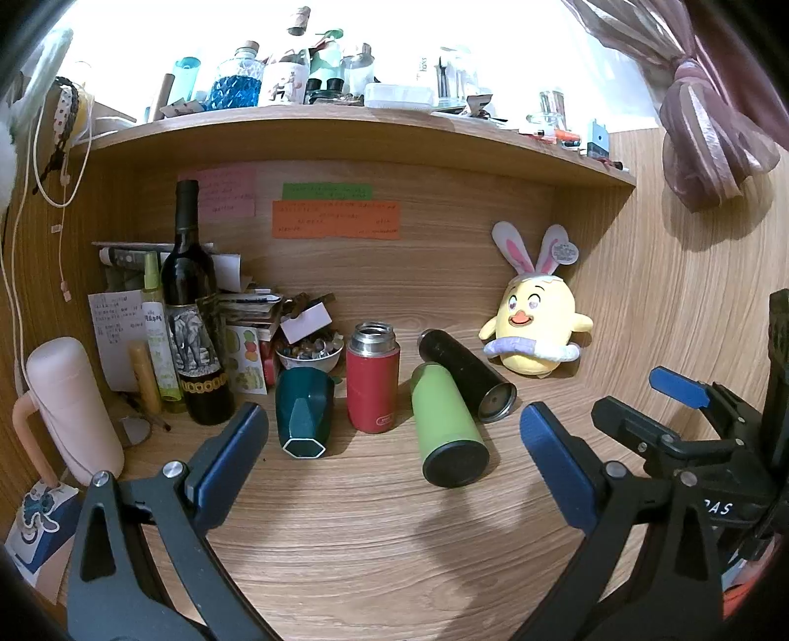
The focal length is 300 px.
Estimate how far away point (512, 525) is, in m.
0.22
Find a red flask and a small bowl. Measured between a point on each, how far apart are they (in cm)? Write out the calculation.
Red flask: at (373, 380), depth ≈ 32.7 cm
Small bowl: at (309, 353), depth ≈ 42.9 cm
Offset across the image ≈ 10.1 cm
Depth offset = 42.9 − 32.7 = 10.2 cm
Straight-line distance = √(offset across the image² + depth offset²) = √(10.1² + 10.2²) = 14.4 cm
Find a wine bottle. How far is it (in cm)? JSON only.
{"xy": [193, 321], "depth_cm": 28.1}
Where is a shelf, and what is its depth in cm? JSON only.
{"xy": [345, 128], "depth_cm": 26.3}
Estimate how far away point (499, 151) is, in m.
0.31
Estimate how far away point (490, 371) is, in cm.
39.7
